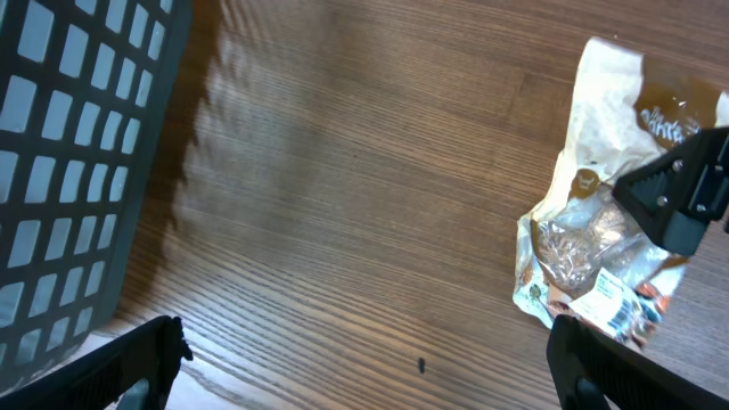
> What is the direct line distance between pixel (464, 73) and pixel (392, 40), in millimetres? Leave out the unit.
67
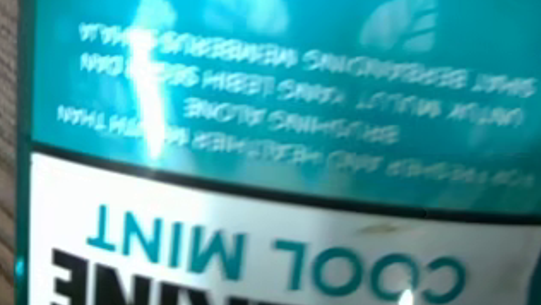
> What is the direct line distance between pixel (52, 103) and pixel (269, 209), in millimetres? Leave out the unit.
27
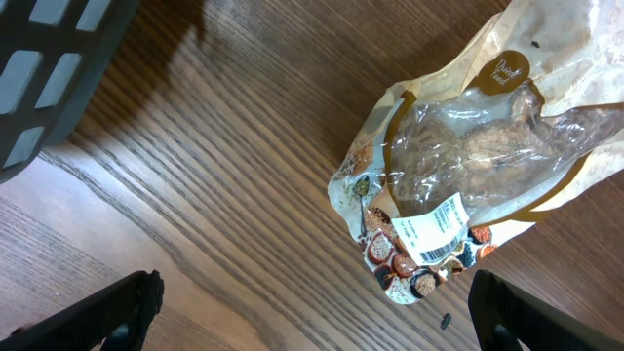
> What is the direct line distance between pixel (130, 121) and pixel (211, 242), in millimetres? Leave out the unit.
87
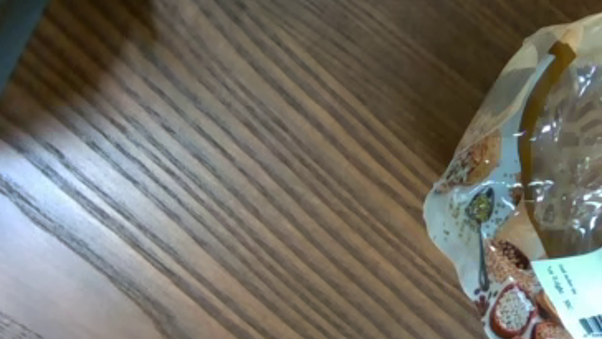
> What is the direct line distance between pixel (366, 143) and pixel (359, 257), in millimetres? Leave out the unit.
43
